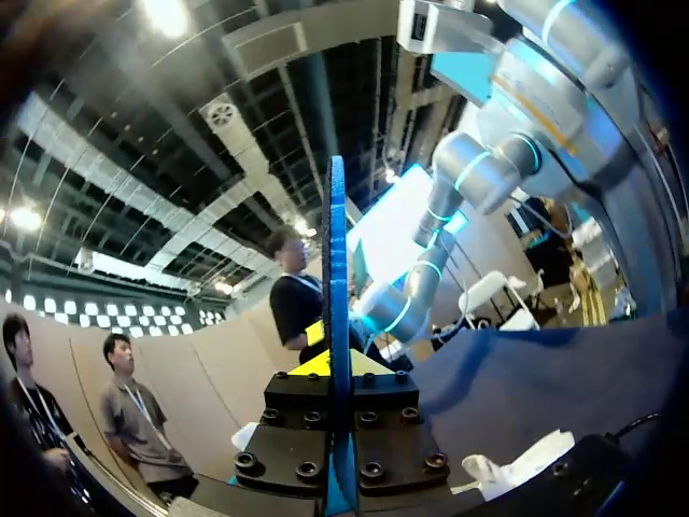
Check whether the distance from the camera to the spot at <228, 138> exceeds 6 metres. Yes or no?
Answer:
No.
How far into the scene is the insole near <336, 324>, counting from the camera?
Answer:
It's roughly 0.08 metres from the lens.
how far away is the spot at <452, 110> from the camera in this shot
Answer:
Close to 4.63 metres.
